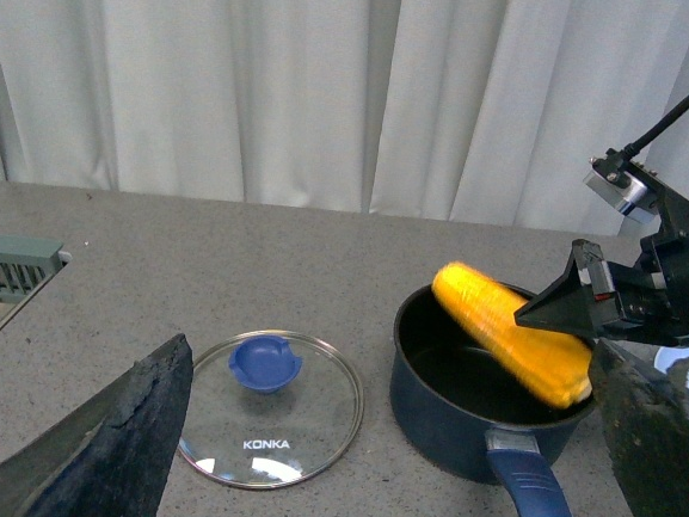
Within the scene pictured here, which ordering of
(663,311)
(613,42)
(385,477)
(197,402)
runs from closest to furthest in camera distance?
(663,311), (385,477), (197,402), (613,42)

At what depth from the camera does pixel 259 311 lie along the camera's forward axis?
533mm

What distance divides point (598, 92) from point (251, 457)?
60.7 cm

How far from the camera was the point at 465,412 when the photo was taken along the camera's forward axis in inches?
12.80

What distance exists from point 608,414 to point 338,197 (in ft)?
2.134

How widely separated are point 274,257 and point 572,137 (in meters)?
0.442

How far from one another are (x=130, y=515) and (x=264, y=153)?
66.3cm

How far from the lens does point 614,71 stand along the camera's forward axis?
0.608 meters

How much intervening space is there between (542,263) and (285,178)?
38.8 cm

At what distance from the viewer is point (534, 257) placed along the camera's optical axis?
66.8 centimetres

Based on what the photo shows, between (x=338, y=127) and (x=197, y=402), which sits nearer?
(x=197, y=402)

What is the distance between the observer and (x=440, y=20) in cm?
58.2

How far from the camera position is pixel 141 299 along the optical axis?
536mm

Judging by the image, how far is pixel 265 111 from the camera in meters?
0.669

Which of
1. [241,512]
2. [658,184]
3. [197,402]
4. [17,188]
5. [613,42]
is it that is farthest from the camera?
[17,188]

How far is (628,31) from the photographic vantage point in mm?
584

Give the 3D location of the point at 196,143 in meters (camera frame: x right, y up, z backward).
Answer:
(-0.217, 0.168, -0.699)

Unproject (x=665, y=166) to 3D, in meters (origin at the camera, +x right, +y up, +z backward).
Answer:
(0.467, 0.134, -0.690)

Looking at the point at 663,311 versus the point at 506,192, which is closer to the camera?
the point at 663,311

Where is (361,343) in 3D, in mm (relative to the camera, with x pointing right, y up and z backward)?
(17, -89, -499)

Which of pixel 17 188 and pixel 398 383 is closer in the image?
pixel 398 383

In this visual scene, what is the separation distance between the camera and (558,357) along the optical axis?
329 mm

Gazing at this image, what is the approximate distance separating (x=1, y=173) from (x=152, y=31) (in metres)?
0.372
